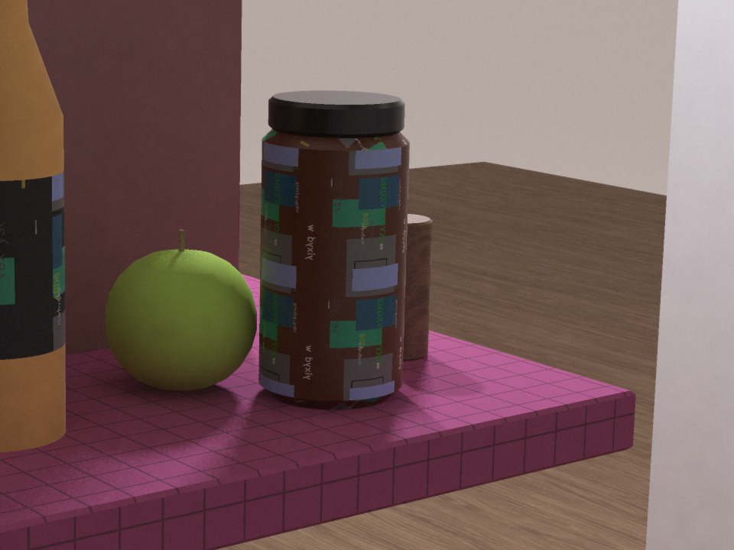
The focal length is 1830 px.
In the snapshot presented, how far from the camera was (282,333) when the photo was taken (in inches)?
32.92

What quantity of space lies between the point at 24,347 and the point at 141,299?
0.286ft

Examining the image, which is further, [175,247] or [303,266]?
[175,247]

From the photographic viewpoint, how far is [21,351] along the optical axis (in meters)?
0.76

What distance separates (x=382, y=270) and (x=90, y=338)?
18.6cm

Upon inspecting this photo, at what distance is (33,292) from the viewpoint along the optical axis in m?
0.76

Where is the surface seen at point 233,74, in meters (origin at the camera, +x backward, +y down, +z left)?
(-0.971, -0.107, 0.071)

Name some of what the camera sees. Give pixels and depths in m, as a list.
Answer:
- jar (333, 248): 0.820 m

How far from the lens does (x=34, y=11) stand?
2.896ft

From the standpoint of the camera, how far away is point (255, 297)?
3.516ft

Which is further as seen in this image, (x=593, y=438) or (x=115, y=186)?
(x=115, y=186)

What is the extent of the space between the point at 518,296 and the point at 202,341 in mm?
4047

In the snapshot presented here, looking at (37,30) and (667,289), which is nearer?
(37,30)

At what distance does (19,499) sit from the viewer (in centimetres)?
70.7

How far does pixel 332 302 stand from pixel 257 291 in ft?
0.88

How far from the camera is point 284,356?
0.84 meters

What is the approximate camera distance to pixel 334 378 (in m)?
0.83

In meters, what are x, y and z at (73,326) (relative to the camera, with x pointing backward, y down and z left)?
(-0.929, 0.026, 0.150)
